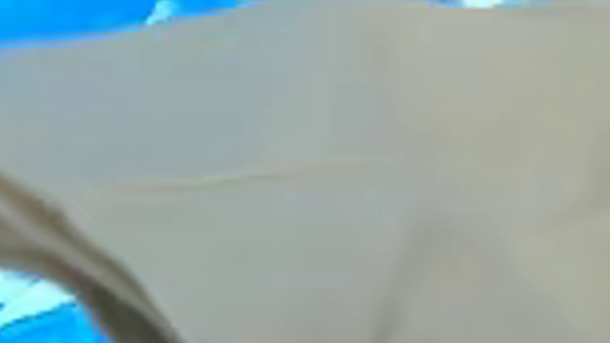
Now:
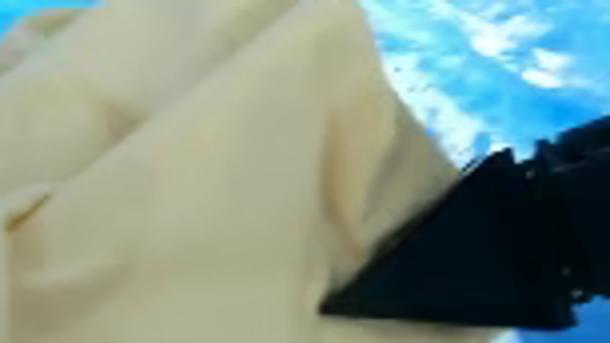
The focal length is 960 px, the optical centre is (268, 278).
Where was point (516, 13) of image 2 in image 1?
out of view
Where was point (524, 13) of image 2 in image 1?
out of view
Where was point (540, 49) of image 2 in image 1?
out of view
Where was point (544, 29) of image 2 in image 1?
out of view
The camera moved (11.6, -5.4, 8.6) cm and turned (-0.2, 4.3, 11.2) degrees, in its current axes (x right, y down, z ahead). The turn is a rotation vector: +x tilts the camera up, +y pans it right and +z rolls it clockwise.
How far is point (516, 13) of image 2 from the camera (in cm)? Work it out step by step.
Same point in image 1: out of view, so can't triangulate
Depth ≈ 46.5 cm
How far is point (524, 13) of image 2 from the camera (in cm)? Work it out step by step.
Same point in image 1: out of view, so can't triangulate
Depth ≈ 46.7 cm
